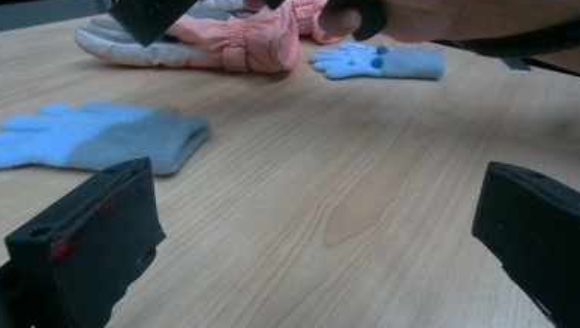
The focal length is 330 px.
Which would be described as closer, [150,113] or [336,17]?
[336,17]

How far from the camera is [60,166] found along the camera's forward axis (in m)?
0.194

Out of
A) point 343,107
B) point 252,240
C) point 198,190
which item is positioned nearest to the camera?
point 252,240

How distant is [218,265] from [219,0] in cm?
32.2

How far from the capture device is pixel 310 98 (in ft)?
0.930

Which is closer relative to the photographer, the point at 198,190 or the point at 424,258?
the point at 424,258

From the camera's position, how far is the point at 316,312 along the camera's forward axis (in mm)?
133

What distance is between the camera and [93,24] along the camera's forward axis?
305 millimetres

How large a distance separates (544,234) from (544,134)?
0.795 feet

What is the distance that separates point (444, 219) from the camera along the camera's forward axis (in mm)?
179

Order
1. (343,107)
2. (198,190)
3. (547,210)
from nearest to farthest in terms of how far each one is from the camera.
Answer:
(547,210), (198,190), (343,107)

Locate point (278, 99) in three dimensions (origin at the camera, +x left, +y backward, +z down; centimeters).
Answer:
(1.0, -27.9, -5.5)

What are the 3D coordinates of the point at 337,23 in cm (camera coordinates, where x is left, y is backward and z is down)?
(-2.9, -19.7, -8.6)

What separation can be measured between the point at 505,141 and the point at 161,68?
12.19 inches

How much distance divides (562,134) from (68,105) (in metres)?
0.384

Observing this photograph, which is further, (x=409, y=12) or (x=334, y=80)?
(x=334, y=80)

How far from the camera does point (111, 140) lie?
0.197m

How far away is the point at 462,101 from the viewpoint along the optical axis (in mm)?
297

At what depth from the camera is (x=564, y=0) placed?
16.9 cm

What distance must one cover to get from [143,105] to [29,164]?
0.294 ft

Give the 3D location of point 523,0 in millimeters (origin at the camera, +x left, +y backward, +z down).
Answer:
(-124, -172, -87)

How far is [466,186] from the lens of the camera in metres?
0.202

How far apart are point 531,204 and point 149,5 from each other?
0.173 metres
